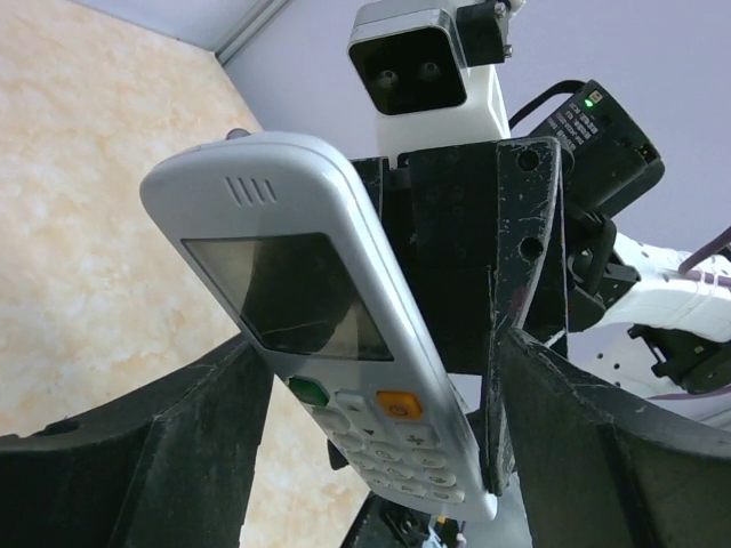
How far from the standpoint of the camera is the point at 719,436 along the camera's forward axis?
0.238ft

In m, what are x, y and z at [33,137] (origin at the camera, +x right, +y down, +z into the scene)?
(-0.306, -0.126, 0.462)

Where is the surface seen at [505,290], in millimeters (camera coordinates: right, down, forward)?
(48, 6, 168)

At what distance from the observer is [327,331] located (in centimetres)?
11.0

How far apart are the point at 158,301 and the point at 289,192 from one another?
435mm

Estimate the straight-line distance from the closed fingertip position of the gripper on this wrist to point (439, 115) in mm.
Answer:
104

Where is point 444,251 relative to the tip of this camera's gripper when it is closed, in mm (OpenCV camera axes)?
(27, -28, 53)

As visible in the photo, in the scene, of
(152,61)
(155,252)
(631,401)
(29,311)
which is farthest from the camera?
(152,61)

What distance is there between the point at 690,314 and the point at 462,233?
0.298 meters

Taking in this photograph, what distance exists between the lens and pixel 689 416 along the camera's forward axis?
2.695 feet

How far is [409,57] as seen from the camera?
18.4 cm

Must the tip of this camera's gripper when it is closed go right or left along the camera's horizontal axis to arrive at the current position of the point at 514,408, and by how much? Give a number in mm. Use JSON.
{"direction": "right", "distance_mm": 32}

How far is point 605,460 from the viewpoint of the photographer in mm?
75

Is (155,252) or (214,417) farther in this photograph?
(155,252)

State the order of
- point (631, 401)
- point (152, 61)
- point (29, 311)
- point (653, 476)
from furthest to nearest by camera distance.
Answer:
1. point (152, 61)
2. point (29, 311)
3. point (631, 401)
4. point (653, 476)

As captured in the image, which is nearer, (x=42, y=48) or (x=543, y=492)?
(x=543, y=492)

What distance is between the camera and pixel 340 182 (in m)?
0.083

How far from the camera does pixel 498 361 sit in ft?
0.455

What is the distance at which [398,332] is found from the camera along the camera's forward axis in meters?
0.105

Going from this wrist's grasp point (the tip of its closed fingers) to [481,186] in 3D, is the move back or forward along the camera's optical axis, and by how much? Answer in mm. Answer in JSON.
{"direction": "forward", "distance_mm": 43}

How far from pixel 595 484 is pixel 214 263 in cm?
8.1

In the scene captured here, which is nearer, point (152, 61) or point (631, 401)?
point (631, 401)

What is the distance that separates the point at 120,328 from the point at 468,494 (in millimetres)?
369

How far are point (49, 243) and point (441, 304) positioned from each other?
0.363 meters

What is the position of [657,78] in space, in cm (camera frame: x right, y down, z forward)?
(43.6, -29.3, 71.5)

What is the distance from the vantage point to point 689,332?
45.4 centimetres

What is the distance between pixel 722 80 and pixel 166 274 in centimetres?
79.3
